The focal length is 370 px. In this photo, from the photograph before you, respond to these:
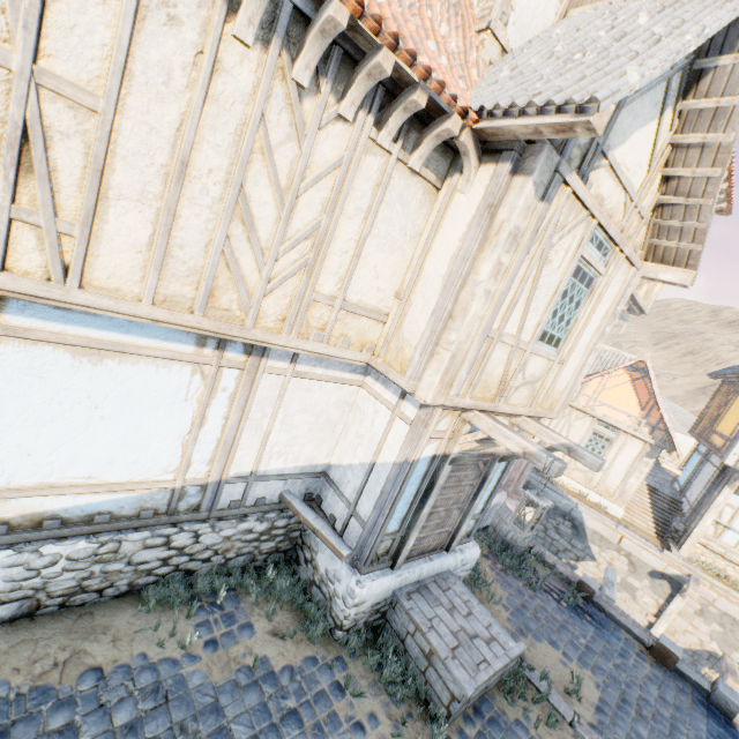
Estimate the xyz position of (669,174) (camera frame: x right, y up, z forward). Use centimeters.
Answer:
(463, 301, 571)

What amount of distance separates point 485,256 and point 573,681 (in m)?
7.46

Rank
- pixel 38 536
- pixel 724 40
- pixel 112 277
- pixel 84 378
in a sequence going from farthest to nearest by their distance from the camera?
pixel 724 40, pixel 38 536, pixel 84 378, pixel 112 277

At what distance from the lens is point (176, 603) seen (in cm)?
505

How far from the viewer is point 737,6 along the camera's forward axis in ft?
11.6

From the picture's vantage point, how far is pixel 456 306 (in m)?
4.34

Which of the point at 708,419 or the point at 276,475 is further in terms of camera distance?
the point at 708,419

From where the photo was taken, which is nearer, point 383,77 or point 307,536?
point 383,77

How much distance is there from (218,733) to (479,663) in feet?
11.3

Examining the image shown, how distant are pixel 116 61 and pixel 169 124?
0.44 m

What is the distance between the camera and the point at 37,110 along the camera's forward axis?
2477 millimetres

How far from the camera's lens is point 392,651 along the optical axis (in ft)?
18.3

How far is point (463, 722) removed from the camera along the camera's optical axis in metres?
5.16

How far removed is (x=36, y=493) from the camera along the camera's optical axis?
4.00 metres

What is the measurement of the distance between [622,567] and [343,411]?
13829 millimetres

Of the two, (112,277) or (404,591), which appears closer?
(112,277)

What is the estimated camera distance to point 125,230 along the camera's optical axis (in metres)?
3.04

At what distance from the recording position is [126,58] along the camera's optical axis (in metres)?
2.62

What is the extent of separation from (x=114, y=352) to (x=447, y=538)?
19.7ft

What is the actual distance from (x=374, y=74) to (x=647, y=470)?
56.6 ft

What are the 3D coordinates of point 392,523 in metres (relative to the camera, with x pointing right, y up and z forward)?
(0.34, -2.31, 5.55)

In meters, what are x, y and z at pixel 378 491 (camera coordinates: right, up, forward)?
(0.13, -1.83, 5.55)

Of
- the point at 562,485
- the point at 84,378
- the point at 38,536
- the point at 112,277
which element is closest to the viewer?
the point at 112,277
